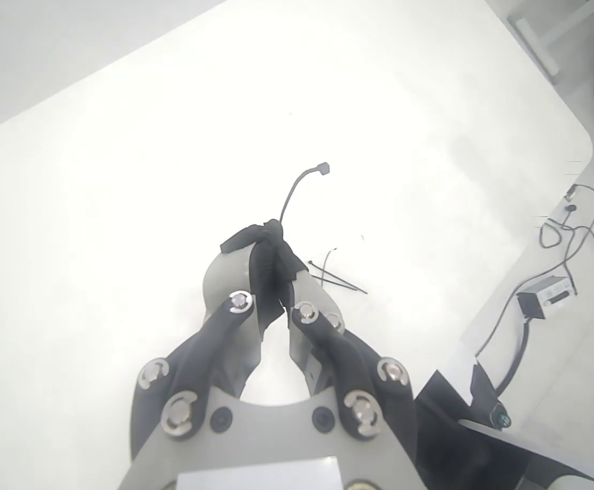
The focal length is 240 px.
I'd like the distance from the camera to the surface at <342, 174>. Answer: Roughly 36.1 cm.
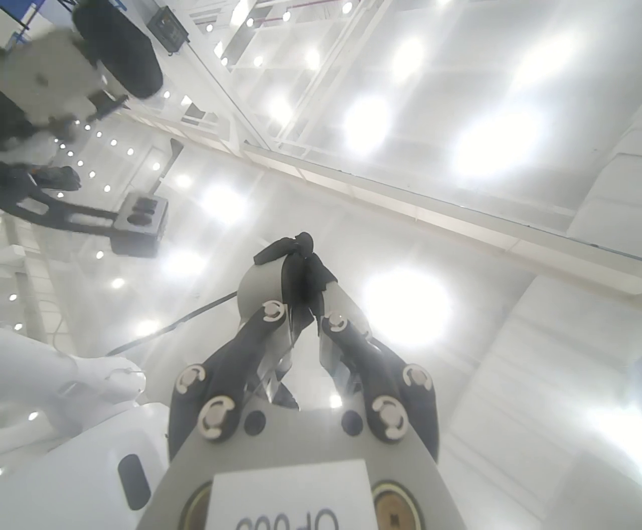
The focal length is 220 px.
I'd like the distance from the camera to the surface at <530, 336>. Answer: Roughly 355.2 cm.
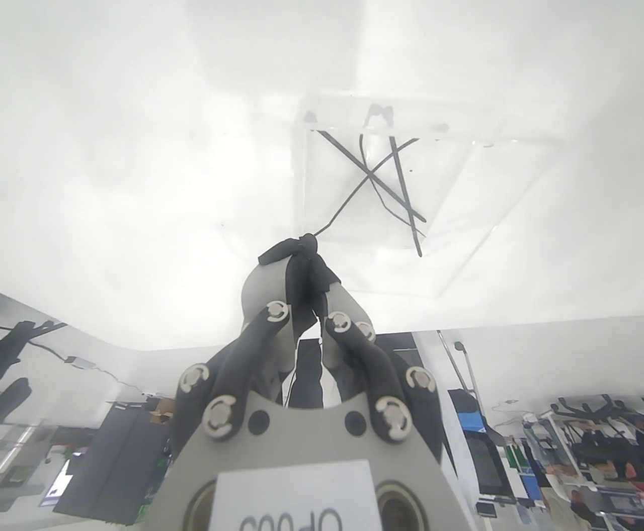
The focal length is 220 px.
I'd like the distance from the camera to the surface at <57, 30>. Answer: Roughly 9.4 cm.
